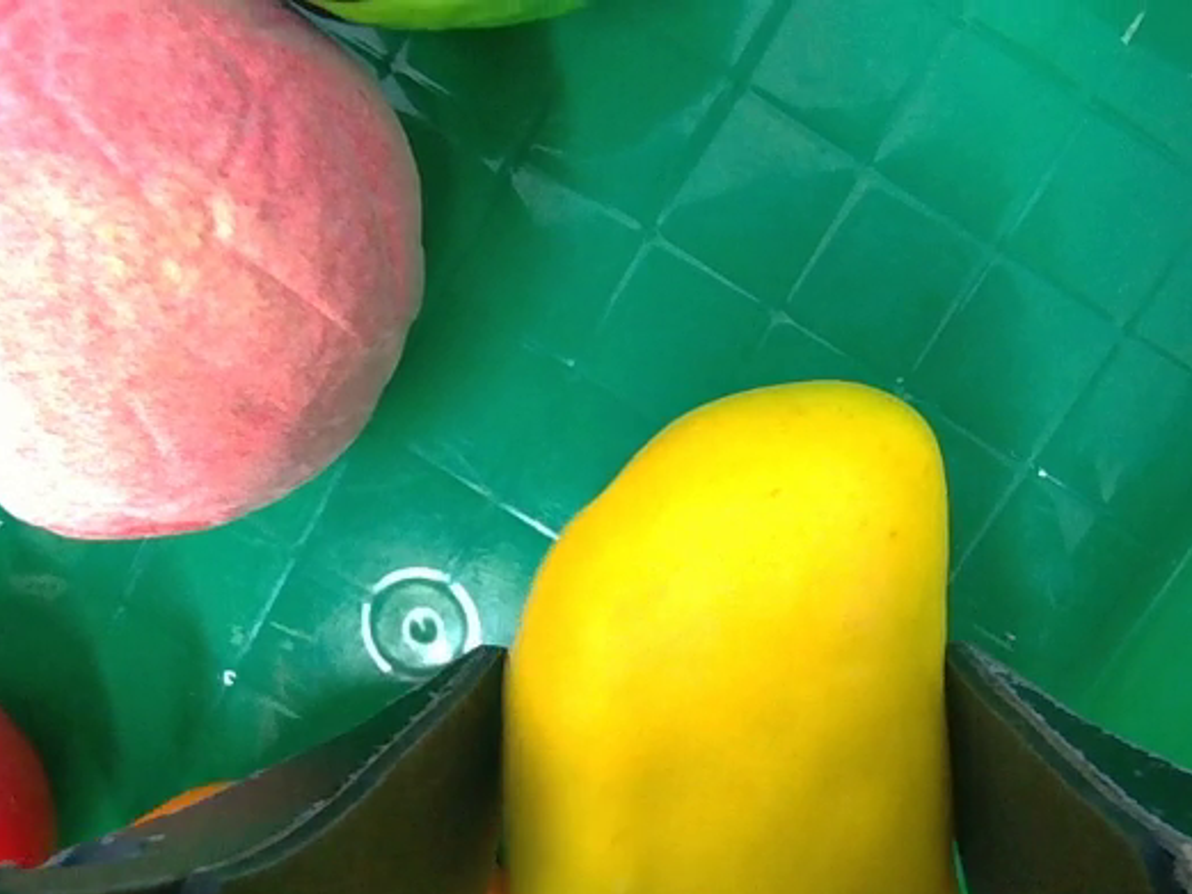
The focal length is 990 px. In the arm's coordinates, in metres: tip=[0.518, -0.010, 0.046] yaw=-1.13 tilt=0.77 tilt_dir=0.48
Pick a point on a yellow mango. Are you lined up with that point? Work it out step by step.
Yellow mango: pixel (730, 757)
Spot straight below the gripper: (726, 665)
Error right in the picture ≈ 0.002 m
Error up in the picture ≈ -0.003 m
Picture right, in the arm's axes = (cos(yaw), sin(yaw)) = (cos(-1.13), sin(-1.13)) = (0.427, -0.904)
Picture up, in the arm's axes = (-sin(yaw), cos(yaw)) = (0.904, 0.427)
Move = error right · picture right + error up · picture up = 0.002 · (0.427, -0.904) + (-0.003) · (0.904, 0.427) = (-0.002, -0.003) m
Target = tip + move = (0.518, -0.010) + (-0.002, -0.003) = (0.516, -0.013) m
Distance to move = √((-0.002)² + (-0.003)²) = 0.004 m
Lined up (within 0.02 m)? 0.004 < 0.02, so yes
